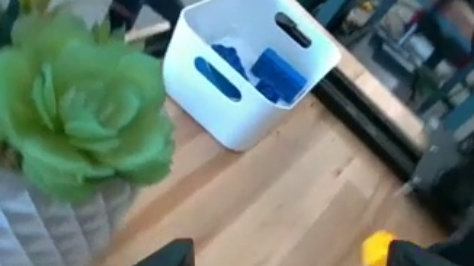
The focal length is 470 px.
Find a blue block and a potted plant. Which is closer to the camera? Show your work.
Blue block: at (279, 85), depth ≈ 56.1 cm
Potted plant: at (38, 125), depth ≈ 20.5 cm
Compare the depths: 20.5 < 56.1
Answer: potted plant
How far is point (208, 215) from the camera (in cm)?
42.4
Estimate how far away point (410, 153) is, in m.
0.661
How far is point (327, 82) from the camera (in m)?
0.647
